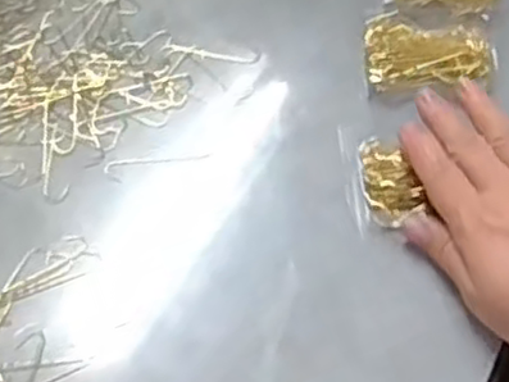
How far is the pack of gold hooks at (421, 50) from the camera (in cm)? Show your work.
Opposite edges: (363, 55), (494, 55)
Real size ≈ 7.8 cm
Size in pixels = 494 - 363 = 131 px
Focal length ≈ 840 px
Distance = focal length * real size / size in pixels = 840 * 7.8 / 131 = 50.0 cm
